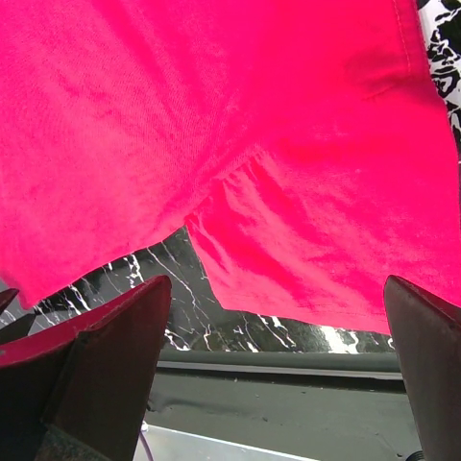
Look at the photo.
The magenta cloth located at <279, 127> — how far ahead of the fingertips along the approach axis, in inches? 4.3 in
